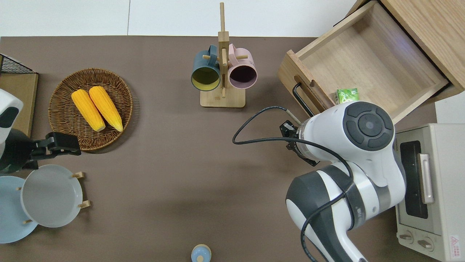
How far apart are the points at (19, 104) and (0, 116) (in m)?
0.027
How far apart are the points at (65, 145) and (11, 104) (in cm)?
11.6
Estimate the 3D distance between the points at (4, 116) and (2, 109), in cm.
1.0
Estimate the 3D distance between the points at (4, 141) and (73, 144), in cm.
11.0
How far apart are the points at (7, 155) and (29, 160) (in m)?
0.065
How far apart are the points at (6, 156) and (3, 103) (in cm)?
8.0
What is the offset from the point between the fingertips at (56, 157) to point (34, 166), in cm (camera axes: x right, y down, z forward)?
-3.9, 1.7, -0.9
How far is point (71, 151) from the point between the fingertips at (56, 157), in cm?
7.0
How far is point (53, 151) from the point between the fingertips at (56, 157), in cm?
7.7
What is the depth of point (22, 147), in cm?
39.1
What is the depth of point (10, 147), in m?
0.368
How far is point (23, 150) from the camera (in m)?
0.393
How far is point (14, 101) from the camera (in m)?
0.347
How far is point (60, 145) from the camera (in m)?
0.432
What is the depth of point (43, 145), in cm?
42.6
